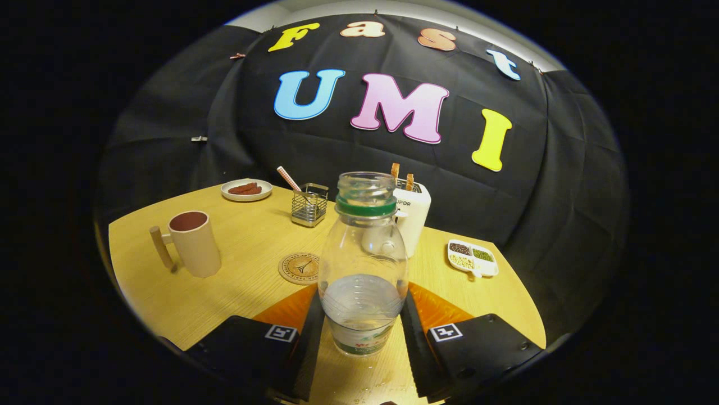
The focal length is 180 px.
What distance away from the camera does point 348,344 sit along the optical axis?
0.10 m

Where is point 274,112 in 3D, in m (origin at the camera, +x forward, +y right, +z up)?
(0.658, -0.410, 0.510)

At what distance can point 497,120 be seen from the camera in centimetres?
51.5

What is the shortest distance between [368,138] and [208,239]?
0.62m

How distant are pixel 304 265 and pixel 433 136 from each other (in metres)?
0.63

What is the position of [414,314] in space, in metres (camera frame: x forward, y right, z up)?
(0.091, 0.030, -0.072)

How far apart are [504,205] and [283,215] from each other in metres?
0.83

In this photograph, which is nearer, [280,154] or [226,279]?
[226,279]

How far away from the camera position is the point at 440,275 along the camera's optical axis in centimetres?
33.8

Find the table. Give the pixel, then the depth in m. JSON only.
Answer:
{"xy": [247, 281], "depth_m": 0.219}

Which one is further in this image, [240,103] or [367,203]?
[240,103]

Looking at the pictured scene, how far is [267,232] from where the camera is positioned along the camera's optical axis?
371 millimetres

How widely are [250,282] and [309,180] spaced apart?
1.919 ft

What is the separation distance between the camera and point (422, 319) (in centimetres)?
8.5

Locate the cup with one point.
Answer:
(194, 243)

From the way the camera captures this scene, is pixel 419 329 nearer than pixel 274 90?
Yes

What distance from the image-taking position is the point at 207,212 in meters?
0.38

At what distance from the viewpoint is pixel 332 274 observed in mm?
96

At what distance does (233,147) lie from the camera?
2.476 ft
